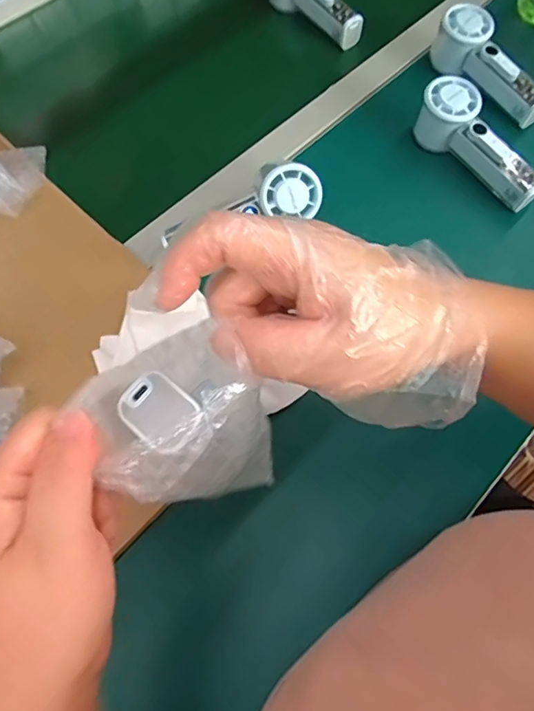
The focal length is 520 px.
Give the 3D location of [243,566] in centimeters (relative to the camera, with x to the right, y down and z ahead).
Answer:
(-1.8, 17.1, 45.9)

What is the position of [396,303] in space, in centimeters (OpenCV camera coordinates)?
(5.4, -2.2, 21.4)

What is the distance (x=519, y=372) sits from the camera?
0.917ft

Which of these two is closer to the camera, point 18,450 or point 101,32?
point 18,450

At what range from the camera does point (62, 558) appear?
0.683ft

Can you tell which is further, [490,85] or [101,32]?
[101,32]

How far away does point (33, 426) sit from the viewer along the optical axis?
234mm

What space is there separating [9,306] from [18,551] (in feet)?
1.075

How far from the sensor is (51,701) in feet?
0.667

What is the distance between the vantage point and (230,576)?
0.458 metres

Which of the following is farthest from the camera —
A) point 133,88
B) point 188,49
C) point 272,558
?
point 133,88

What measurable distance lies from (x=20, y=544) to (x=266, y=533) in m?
0.283

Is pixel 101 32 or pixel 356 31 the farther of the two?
pixel 101 32

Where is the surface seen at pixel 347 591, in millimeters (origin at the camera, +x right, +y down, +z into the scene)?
(69, 192, 460)

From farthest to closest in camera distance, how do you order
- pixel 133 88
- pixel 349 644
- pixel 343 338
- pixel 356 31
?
pixel 133 88 > pixel 356 31 > pixel 349 644 > pixel 343 338

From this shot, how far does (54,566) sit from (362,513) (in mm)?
302

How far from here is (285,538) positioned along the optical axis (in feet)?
1.516

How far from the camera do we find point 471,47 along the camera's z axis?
525 millimetres

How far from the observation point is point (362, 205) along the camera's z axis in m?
0.689

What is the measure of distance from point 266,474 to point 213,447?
0.403 feet

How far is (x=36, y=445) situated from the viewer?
0.752ft

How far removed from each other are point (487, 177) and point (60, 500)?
1.537 ft

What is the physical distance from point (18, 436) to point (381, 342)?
157 millimetres
